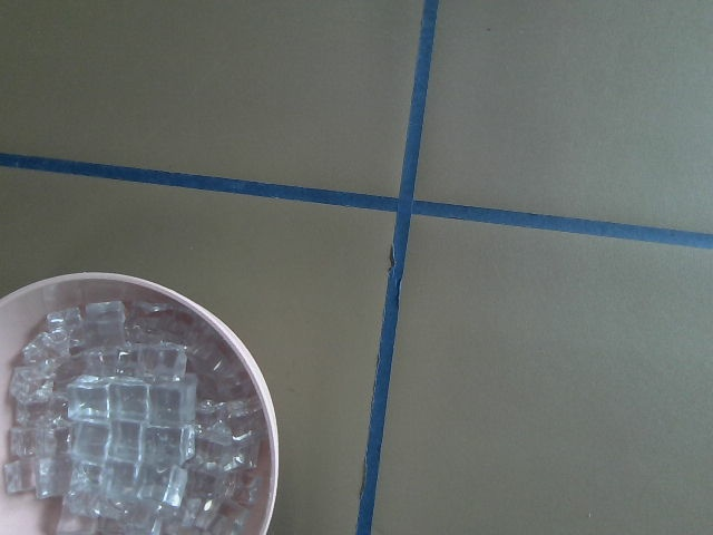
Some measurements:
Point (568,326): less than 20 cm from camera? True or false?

false

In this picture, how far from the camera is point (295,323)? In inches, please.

14.5 in

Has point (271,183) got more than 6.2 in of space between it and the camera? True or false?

true

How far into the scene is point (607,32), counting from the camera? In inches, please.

14.3 in

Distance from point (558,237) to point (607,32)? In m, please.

0.150 m

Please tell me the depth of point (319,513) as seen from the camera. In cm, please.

36.4 cm

